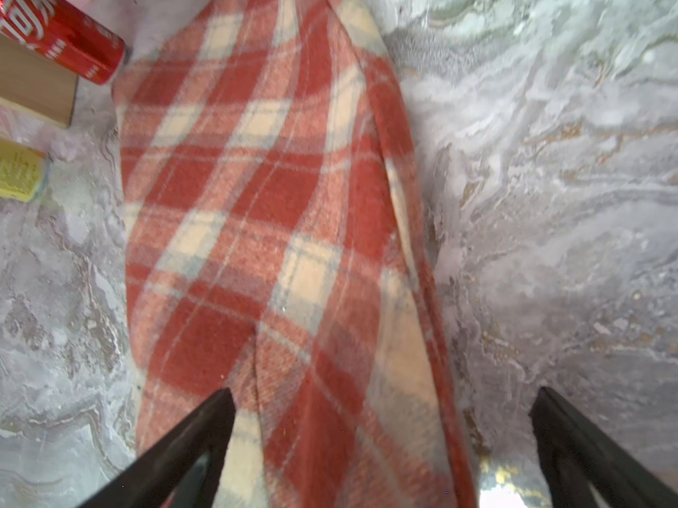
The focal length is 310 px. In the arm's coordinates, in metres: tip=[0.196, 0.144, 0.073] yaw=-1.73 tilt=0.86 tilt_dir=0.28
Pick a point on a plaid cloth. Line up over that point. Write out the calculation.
Plaid cloth: pixel (272, 224)
Spot straight below the gripper: (438, 378)
Gap right in the picture ≈ -0.092 m
Gap up in the picture ≈ 0.078 m
Picture right, in the arm's axes = (cos(yaw), sin(yaw)) = (cos(-1.73), sin(-1.73)) = (-0.159, -0.987)
Picture up, in the arm's axes = (-sin(yaw), cos(yaw)) = (0.987, -0.159)
Move = gap right * picture right + gap up * picture up = -0.092 * (-0.159, -0.987) + 0.078 * (0.987, -0.159) = (0.092, 0.078) m
Target = tip + move = (0.196, 0.144) + (0.092, 0.078) = (0.288, 0.222) m
Distance to move = sqrt(0.092^2 + 0.078^2) = 0.121 m
Lined up before moving (within 0.02 m)? 0.121 >= 0.02, so no
